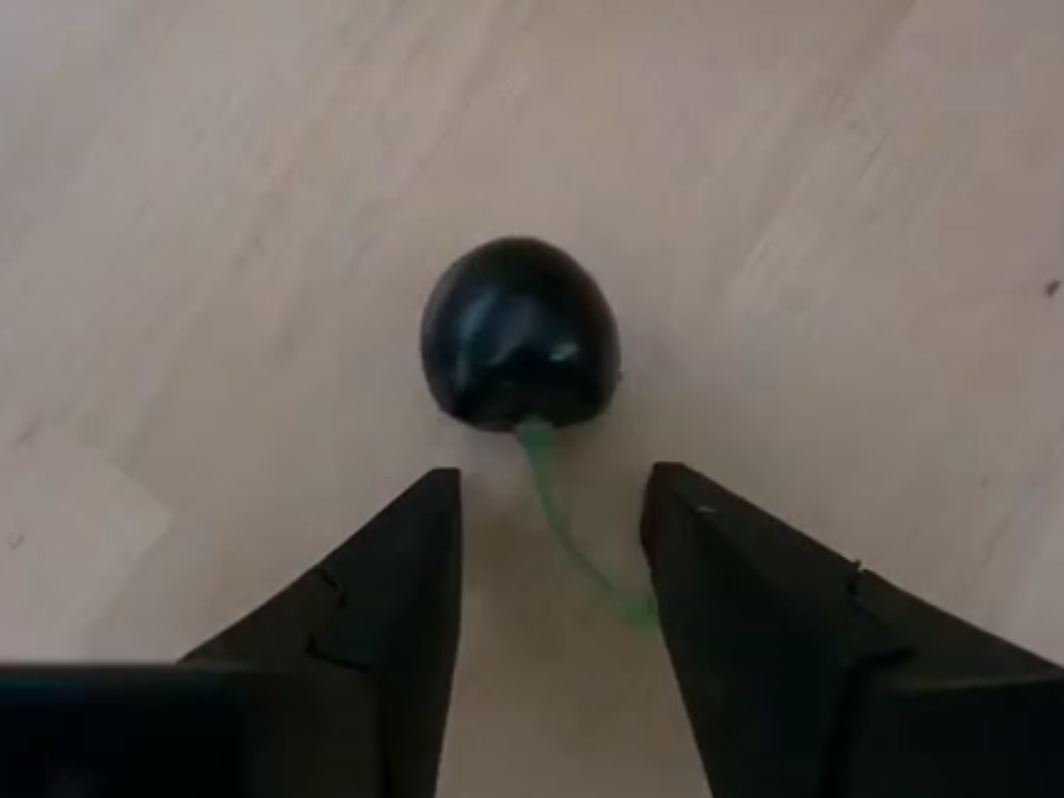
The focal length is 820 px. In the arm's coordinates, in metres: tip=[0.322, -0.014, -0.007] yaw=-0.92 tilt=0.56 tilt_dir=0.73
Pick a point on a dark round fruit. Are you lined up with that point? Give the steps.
Dark round fruit: at (518, 329)
Spot straight below the gripper: (539, 511)
Offset right in the image ≈ -0.003 m
Offset up in the image ≈ 0.020 m
Image right, in the arm's axes = (cos(yaw), sin(yaw)) = (cos(-0.92), sin(-0.92)) = (0.606, -0.796)
Image up, in the arm's axes = (-sin(yaw), cos(yaw)) = (0.796, 0.606)
Move = offset right * image right + offset up * image up = -0.003 * (0.606, -0.796) + 0.020 * (0.796, 0.606) = (0.014, 0.015) m
Target = tip + move = (0.322, -0.014) + (0.014, 0.015) = (0.336, 0.001) m
Length of the move = sqrt(0.014^2 + 0.015^2) = 0.021 m
Lined up (within 0.02 m)? 0.021 >= 0.02, so no
